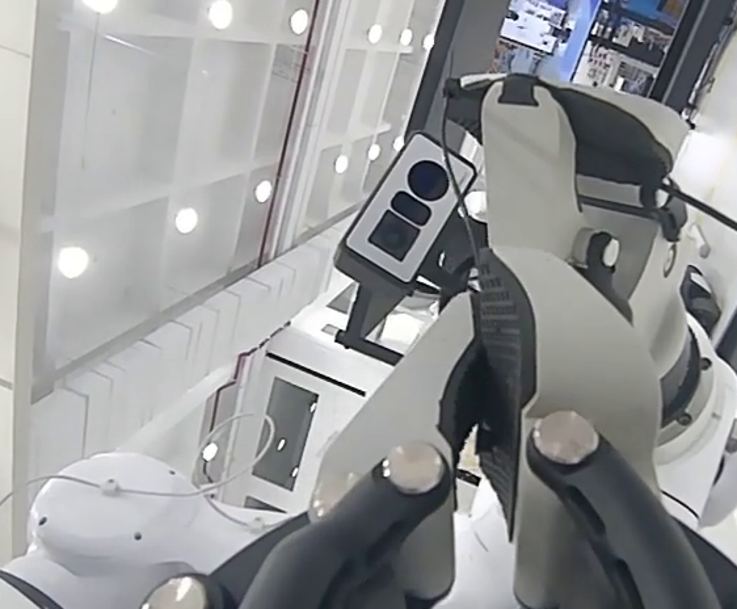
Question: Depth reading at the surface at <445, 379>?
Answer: around 10.3 cm

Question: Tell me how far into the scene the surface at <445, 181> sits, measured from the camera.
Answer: around 26.8 cm

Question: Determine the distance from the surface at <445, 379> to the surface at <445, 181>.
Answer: around 17.8 cm

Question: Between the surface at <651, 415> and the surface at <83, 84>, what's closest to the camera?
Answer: the surface at <651, 415>

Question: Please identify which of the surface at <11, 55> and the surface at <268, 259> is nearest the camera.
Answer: the surface at <11, 55>

